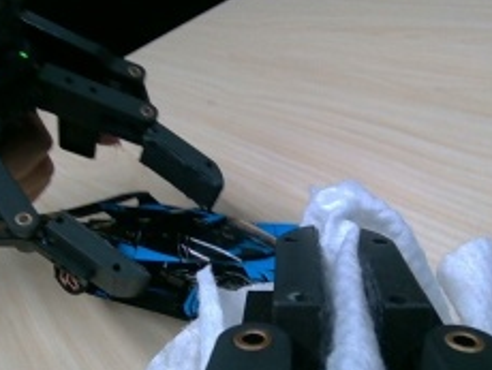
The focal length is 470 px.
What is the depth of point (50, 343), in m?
0.235
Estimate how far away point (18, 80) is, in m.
0.184
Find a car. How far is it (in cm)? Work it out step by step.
Position in the image: (176, 238)
Endpoints: (161, 310), (182, 207)
Apparent size = √((182 - 161)² + (310 - 207)²) = 105 px
True size ≈ 4.7 cm
Depth = focal length · true size / apparent size = 470 · 4.7 / 105 = 21.0 cm
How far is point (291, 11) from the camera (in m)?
0.503
